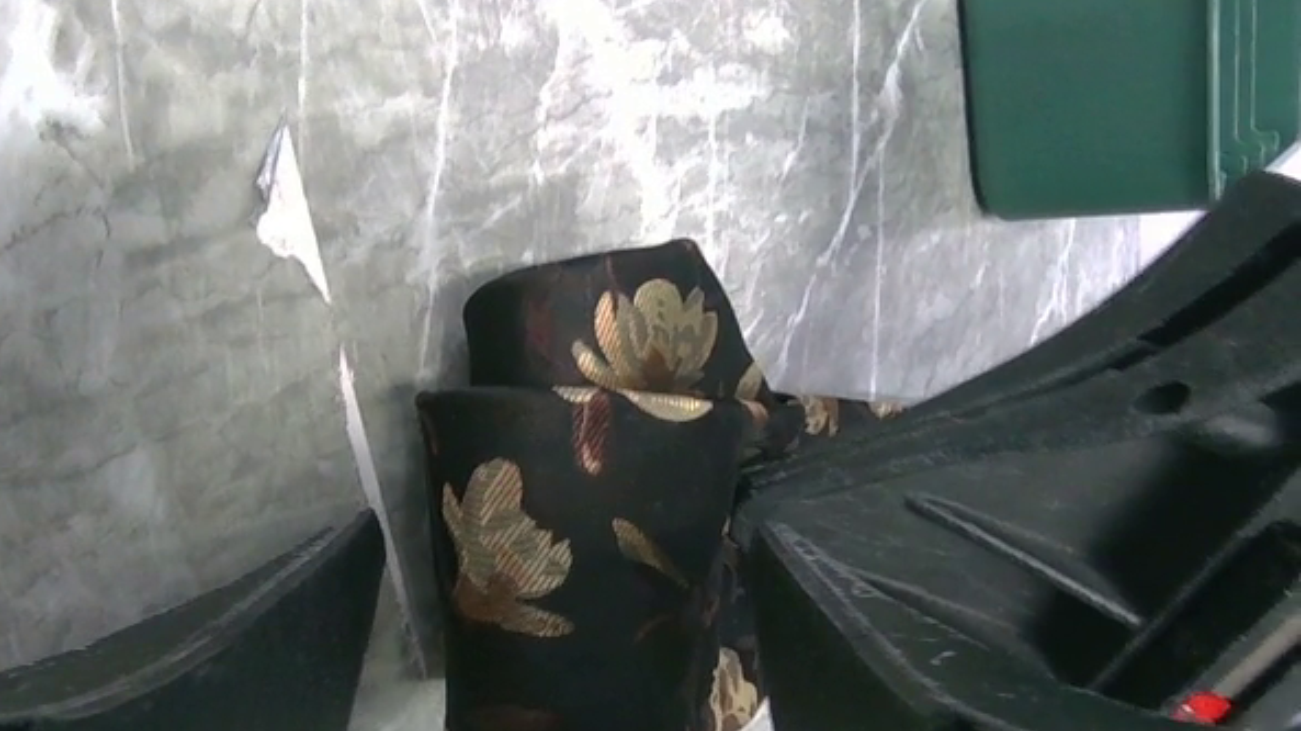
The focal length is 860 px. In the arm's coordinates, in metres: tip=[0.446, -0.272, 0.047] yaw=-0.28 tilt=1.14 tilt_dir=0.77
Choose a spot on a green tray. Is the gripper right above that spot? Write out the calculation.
Green tray: pixel (1133, 31)
Going straight down, the gripper lands at: (562, 540)
Error right in the image: about 0.230 m
Error up in the image: about 0.164 m
Image right, in the arm's axes = (cos(yaw), sin(yaw)) = (cos(-0.28), sin(-0.28)) = (0.961, -0.276)
Image up, in the arm's axes = (-sin(yaw), cos(yaw)) = (0.276, 0.961)
Move = error right * image right + error up * image up = 0.230 * (0.961, -0.276) + 0.164 * (0.276, 0.961) = (0.266, 0.094) m
New position = tip + move = (0.446, -0.272) + (0.266, 0.094) = (0.712, -0.178) m
Length of the move = sqrt(0.266^2 + 0.094^2) = 0.282 m
Lined up (within 0.02 m)? 0.282 >= 0.02, so no
